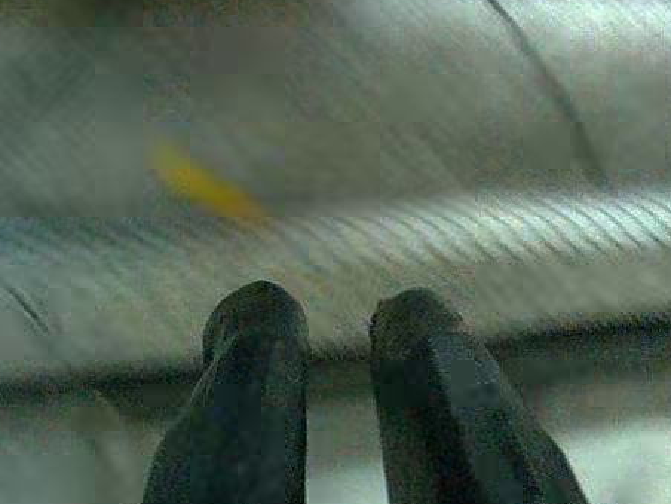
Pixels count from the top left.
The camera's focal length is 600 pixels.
### Guess how far the surface at (273, 370) is from the lens. I need it in inches. Roughly is fine. Spell it out.
Three inches

### Under 1.8 inches from the camera, the surface at (284, 424)? Write 1 for yes and 0 for no.
0

### Tell me how far into the scene the surface at (407, 353) sits, measured from the camera. I need it in inches. Roughly is fine. Spell it out.
Three inches

### What's the depth of the surface at (628, 480) in this frame (inches)? Roughly is fine. Spell it out.
Twenty-two inches

### Given 1 inch, is the surface at (158, 466) nearer the camera than that? Write 1 for yes and 0 for no.
0

### Can you estimate how far the surface at (628, 480) is from the surface at (284, 424) (inches)? Roughly is fine. Spell it out.
Twenty-four inches

